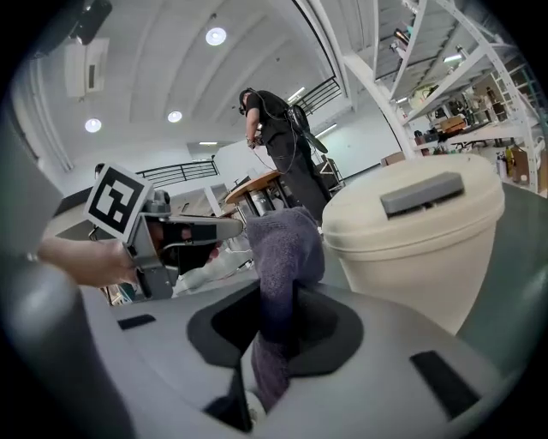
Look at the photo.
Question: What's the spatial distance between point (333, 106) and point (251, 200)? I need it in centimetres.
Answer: 472.0cm

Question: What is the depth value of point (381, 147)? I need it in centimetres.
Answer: 384.6cm

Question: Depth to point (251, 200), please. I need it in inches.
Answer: 62.0in

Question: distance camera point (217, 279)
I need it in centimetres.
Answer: 126.5cm

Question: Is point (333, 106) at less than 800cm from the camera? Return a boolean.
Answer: true

